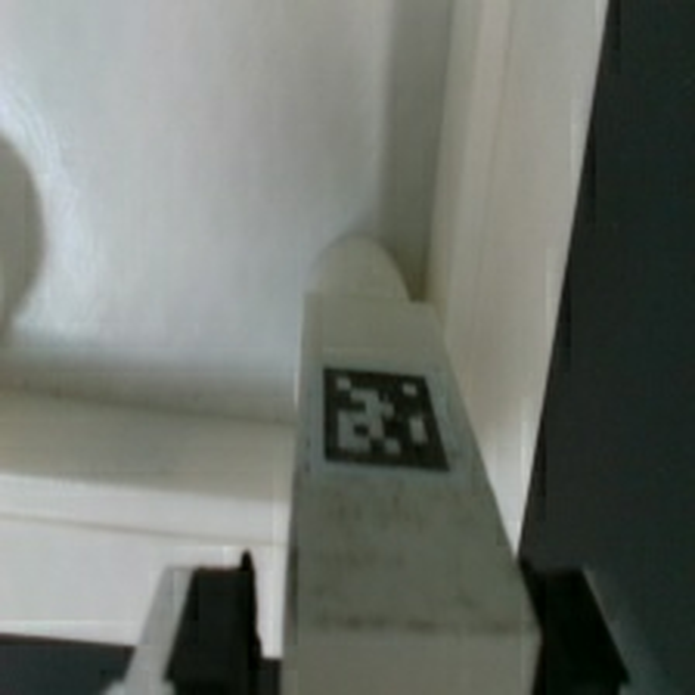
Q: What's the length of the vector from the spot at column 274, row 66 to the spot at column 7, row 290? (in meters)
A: Approximately 0.08 meters.
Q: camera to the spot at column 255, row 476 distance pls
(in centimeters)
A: Its depth is about 13 centimeters.
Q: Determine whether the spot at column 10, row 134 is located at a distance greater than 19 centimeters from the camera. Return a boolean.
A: false
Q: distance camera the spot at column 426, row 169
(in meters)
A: Around 0.13 meters.
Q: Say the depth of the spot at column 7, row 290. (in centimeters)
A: 13 centimeters.
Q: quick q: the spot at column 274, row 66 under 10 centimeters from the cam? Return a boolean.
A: false
